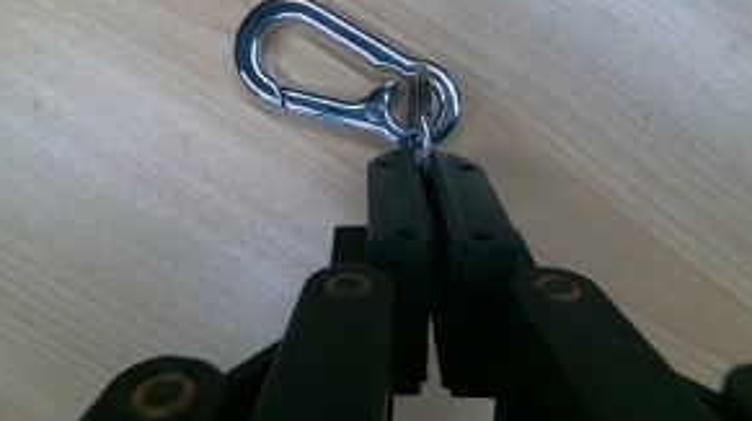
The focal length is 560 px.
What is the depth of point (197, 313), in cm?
12.7
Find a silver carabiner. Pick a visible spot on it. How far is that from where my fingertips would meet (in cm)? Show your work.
Where the fingertips would meet: pixel (418, 210), depth: about 11.2 cm
Silver carabiner: pixel (365, 114), depth: about 11.9 cm
Ahead = object depth - fingertip depth = 11.9 - 11.2 = 0.7 cm
Right of the fingertips: about -1.1 cm
Down from the fingertips: about -2.0 cm
Total distance = sqrt(ahead^2 + right^2 + down^2) = sqrt(0.7^2 + (-1.1)^2 + (-2.0)^2) = 2.4 cm
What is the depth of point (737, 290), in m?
0.122
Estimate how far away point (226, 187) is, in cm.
12.4
